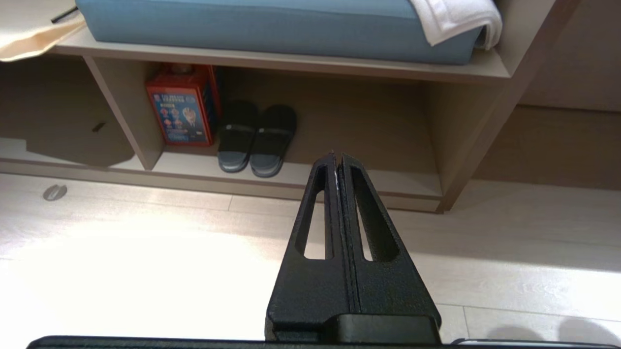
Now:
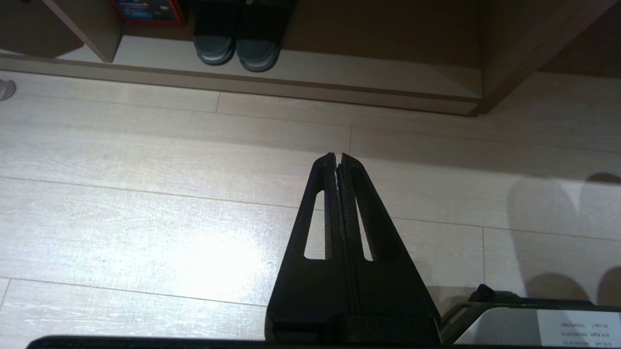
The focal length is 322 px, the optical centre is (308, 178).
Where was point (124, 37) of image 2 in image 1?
[163, 153]
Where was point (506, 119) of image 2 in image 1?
[467, 215]
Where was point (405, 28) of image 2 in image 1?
[377, 148]
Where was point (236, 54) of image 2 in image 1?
[249, 164]
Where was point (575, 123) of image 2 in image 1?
[524, 218]
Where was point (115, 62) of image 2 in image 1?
[154, 170]
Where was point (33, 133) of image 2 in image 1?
[71, 225]
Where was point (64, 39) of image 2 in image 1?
[117, 154]
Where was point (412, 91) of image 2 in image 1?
[386, 191]
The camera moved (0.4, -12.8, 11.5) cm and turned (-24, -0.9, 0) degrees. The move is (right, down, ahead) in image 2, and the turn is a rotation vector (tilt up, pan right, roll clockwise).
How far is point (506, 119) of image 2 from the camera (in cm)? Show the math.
In image 1: (467, 215)
Lens distortion: small
Corrected for the turn = (467, 215) rotated by (24, 0.9, 0) degrees = (480, 77)
Disparity in y = 77 − 119 = -42 px
Pixels from centre = 77 − 178 = -101 px
Depth = (focal length × move down − pixels from centre × move ahead) ÷ disparity = (322 × (-12.8) − (-101) × 11.5) ÷ (-42) = (-4121.6 − (-1161.5)) ÷ (-42) = -2960.1 ÷ (-42) = 70.5 cm
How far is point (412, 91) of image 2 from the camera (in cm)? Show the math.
In image 1: (386, 191)
Lens distortion: small
Corrected for the turn = (386, 191) rotated by (24, 0.9, 0) degrees = (398, 50)
Disparity in y = 50 − 91 = -41 px
Pixels from centre = 50 − 178 = -128 px
Depth = (focal length × move down − pixels from centre × move ahead) ÷ disparity = (322 × (-12.8) − (-128) × 11.5) ÷ (-41) = (-4121.6 − (-1472)) ÷ (-41) = -2649.6 ÷ (-41) = 64.6 cm
